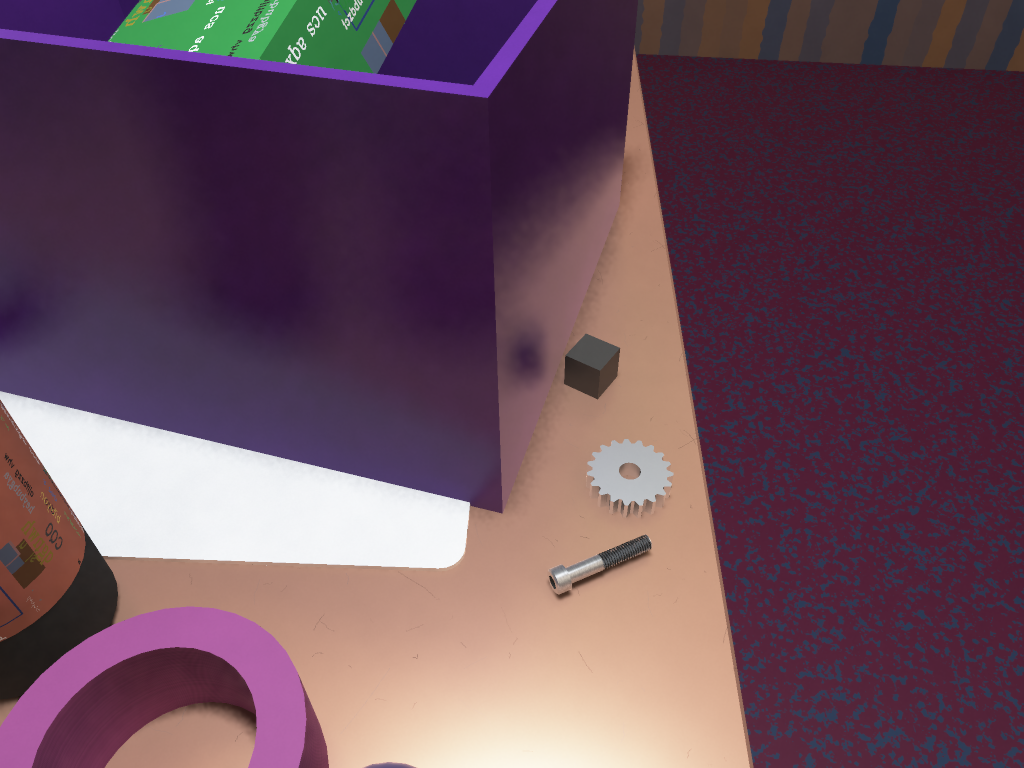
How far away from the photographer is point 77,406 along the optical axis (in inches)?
18.20

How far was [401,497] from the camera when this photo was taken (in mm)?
416

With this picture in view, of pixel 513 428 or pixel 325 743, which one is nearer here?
pixel 325 743

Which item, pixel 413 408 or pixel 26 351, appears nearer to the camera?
pixel 413 408

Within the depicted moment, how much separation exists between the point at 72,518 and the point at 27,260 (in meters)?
0.13

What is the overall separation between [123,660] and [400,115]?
22.6cm

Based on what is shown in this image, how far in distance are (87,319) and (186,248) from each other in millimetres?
95

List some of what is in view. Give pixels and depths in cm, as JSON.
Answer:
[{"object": "bolt", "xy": [595, 563], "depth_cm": 37.9}, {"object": "gear", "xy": [627, 490], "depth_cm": 40.8}]

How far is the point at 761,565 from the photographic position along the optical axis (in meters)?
1.26

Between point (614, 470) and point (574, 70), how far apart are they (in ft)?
0.64

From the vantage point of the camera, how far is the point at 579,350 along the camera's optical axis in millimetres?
465

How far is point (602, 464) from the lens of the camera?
0.42 metres

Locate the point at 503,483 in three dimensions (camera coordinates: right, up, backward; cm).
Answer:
(-0.4, -4.9, -39.9)

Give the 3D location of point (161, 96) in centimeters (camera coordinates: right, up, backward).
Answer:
(-12.8, 10.5, -29.5)

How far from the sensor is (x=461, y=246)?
302mm

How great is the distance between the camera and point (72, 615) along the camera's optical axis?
0.34 metres

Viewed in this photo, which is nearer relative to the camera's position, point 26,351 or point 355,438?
point 355,438

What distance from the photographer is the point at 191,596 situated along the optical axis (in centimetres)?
38.0
